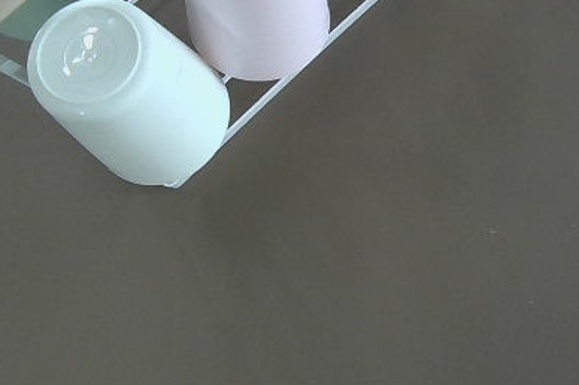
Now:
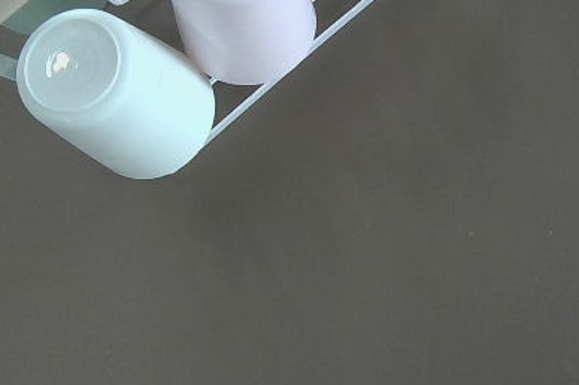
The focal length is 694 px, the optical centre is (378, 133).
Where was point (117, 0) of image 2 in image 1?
hidden
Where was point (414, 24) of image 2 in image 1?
[420, 22]
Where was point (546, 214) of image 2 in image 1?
[567, 206]
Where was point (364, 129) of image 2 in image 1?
[376, 129]
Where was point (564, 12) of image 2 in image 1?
[570, 4]
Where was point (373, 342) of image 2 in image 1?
[399, 351]
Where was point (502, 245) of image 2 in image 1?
[524, 241]
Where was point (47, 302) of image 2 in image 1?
[46, 330]
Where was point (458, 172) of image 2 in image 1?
[475, 168]
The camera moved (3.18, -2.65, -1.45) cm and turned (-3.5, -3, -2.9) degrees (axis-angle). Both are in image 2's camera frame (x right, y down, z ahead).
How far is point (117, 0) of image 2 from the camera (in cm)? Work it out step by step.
Match in image 1: hidden, so can't triangulate
Depth by eye ≈ 46.1 cm
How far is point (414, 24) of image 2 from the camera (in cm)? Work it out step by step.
Match in image 1: (420, 22)
Lens distortion: small
Corrected for the turn = (420, 22) rotated by (3.5, 3, 2.9) degrees = (464, -19)
Shift in x = 464 - 414 = 50 px
Pixels from centre = 464 - 378 = 86 px
Depth = (focal length × move right - pixels from centre × move ahead) / shift = (694 × 3.18 - 86 × (-1.45)) / 50 = (2206.92 - (-124.7)) / 50 = 2331.62 / 50 = 46.6 cm
